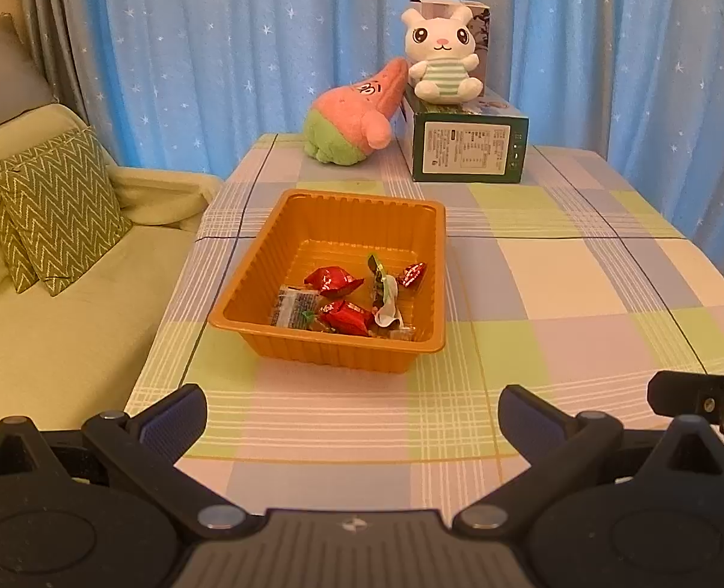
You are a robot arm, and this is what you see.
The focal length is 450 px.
> Which of the pink plush seen at (x=358, y=116) and the sofa seen at (x=5, y=320) is at the front, depth-wise?
the pink plush
> Which of point (x=59, y=153) and the white rabbit plush seen at (x=439, y=59) is at the greater distance from the camera?
point (x=59, y=153)
> depth from camera for the orange plastic tray seen at (x=347, y=212)
(Unit: inches)
23 inches
> between the green box seen at (x=470, y=148) and the green-and-white wrapper seen at (x=390, y=290) which is further from camera
the green box
